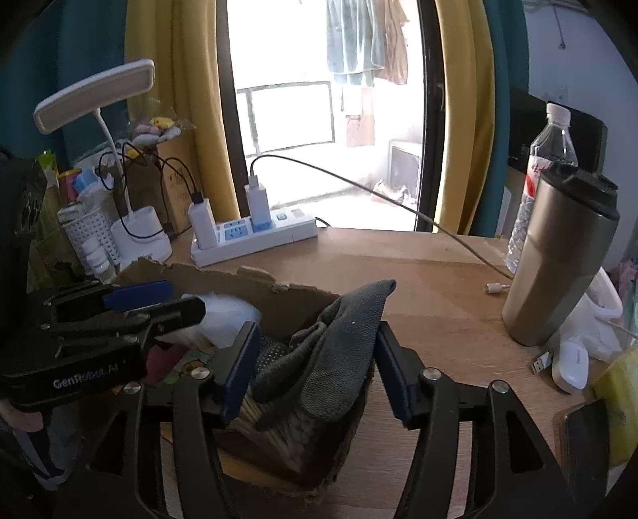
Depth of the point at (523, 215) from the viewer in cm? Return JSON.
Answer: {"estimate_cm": 21.7}
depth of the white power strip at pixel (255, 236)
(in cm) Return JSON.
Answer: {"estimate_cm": 33.8}
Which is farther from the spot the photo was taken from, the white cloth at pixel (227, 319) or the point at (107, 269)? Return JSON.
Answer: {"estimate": "point at (107, 269)"}
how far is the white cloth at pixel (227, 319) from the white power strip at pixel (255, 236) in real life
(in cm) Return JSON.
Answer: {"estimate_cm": 17.8}
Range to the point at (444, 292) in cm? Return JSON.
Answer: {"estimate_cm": 25.0}
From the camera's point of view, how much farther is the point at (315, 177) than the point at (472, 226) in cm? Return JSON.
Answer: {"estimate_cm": 128.3}
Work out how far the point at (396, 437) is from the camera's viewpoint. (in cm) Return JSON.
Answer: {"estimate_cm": 13.7}
